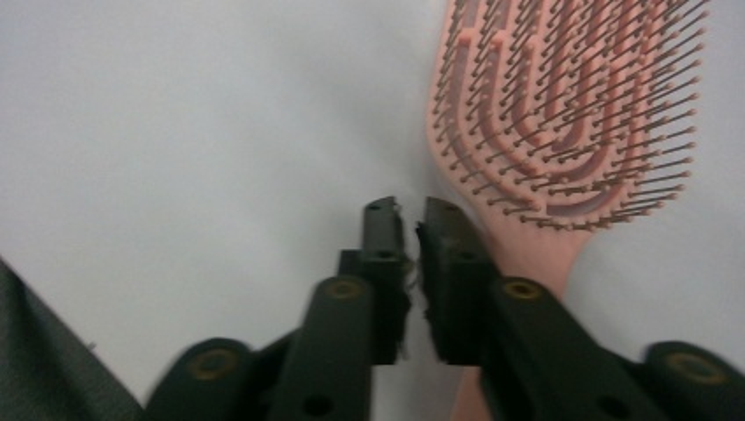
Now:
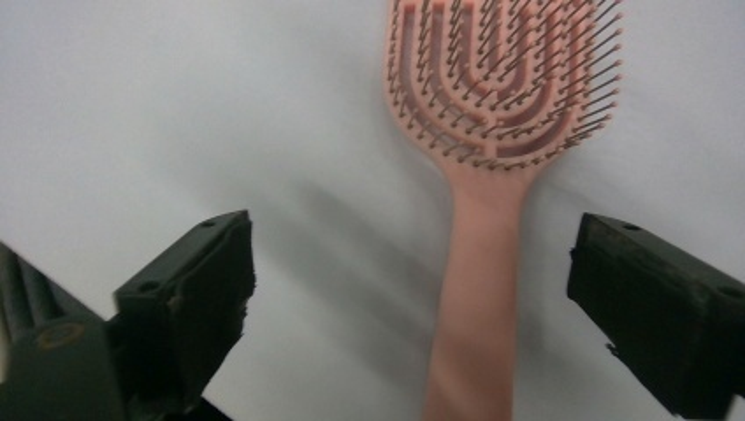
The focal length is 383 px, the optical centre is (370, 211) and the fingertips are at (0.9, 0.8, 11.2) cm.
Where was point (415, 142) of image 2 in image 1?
[457, 185]
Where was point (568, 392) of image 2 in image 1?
out of view
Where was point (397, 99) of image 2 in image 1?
[442, 137]
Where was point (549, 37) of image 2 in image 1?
[611, 95]
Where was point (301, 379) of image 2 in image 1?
out of view
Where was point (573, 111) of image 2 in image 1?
[628, 181]
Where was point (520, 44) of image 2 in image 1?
[582, 98]
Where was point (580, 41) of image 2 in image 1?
[643, 103]
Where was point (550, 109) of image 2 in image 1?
[607, 170]
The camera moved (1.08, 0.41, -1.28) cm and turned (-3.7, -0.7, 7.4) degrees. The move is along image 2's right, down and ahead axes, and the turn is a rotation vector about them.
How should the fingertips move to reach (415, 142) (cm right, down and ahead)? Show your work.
Same point in image 1: (457, 185)
Lens distortion: small
Without the rotation = (457, 185) rotated by (3.7, 0.7, -7.4) degrees = (457, 149)
Parallax in x = 457 - 415 = 42 px
Pixels from centre = 457 - 370 = 87 px
Depth = (focal length · move right - pixels from centre · move ahead) / parallax = (383 · 1.08 - 87 · (-1.28)) / 42 = (413.64 - (-111.36)) / 42 = 525 / 42 = 12.5 cm
Right of the camera = (x - centre x) · depth / focal length = (415 - 370) · 12.5 / 383 = 1.5 cm
Down from the camera = (y - centre y) · depth / focal length = (142 - 211) · 12.5 / 383 = -2.3 cm
Offset = (right, down, depth) - fingertips = (1.5, -2.3, 12.5) - (0.9, 0.8, 11.2) = (0.6, -3.1, 1.3) cm
Is that point where the fingertips would close? no
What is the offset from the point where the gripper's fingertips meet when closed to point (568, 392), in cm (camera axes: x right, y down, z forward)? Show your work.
Same point in image 1: out of view, so can't triangulate
Depth ≈ 13.8 cm
Right of the camera = (x - centre x) · depth / focal length = (568 - 370) · 13.8 / 383 = 7.1 cm
Down from the camera = (y - centre y) · depth / focal length = (392 - 211) · 13.8 / 383 = 6.5 cm
Offset = (right, down, depth) - fingertips = (7.1, 6.5, 13.8) - (0.9, 0.8, 11.2) = (6.2, 5.7, 2.6) cm
Is that point where the fingertips would close? no
